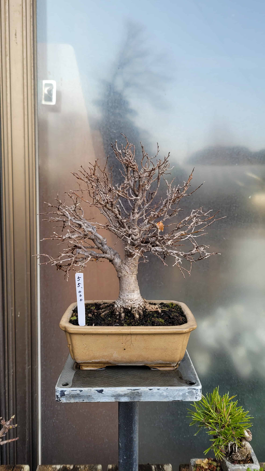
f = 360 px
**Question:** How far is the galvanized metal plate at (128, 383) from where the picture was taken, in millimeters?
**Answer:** 649 millimeters.

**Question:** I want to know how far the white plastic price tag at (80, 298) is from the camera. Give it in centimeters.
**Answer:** 67.9 centimeters.

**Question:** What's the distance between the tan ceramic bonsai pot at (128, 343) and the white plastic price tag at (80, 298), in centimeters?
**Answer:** 12.2 centimeters.

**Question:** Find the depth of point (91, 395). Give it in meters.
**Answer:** 0.629 meters.

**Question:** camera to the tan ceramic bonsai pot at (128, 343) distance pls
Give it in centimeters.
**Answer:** 67.3 centimeters.

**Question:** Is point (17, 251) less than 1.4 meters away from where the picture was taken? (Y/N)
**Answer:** Y.

